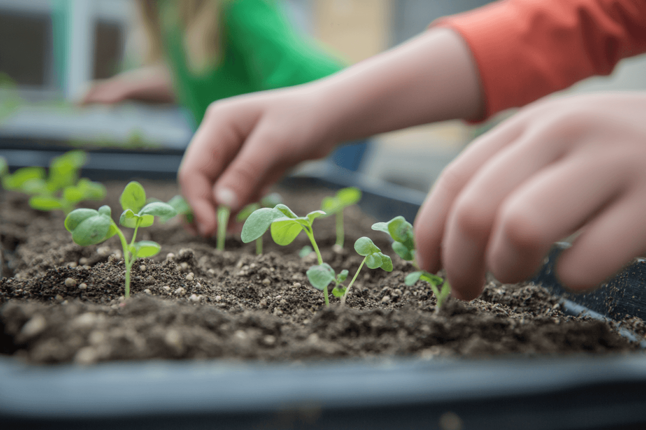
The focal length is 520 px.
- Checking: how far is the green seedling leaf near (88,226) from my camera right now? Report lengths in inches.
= 8.8
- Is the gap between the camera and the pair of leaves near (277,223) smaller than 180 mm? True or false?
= false
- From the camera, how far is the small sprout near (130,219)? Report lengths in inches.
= 10.0
